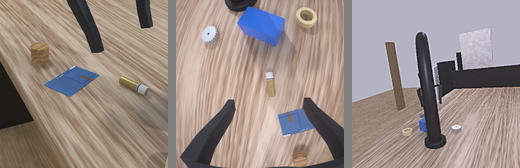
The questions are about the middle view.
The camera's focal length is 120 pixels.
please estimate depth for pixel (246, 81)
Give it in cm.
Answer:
26.0 centimetres
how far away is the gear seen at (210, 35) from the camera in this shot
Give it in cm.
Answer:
25.9 centimetres
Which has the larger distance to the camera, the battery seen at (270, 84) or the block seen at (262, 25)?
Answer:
the battery
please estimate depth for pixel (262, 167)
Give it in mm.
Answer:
251 millimetres
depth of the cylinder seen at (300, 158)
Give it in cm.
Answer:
20.9 centimetres
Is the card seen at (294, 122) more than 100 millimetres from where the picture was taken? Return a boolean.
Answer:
true
